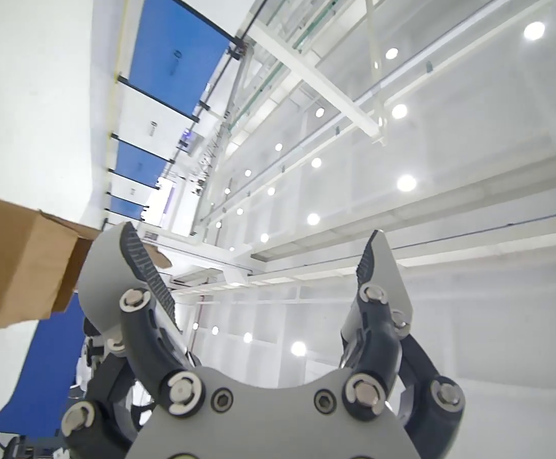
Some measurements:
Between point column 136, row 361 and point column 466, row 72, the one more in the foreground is point column 136, row 361.
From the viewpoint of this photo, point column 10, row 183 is 0.26 m away.
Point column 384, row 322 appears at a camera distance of 0.08 m.
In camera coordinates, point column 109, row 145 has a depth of 4.02 m.
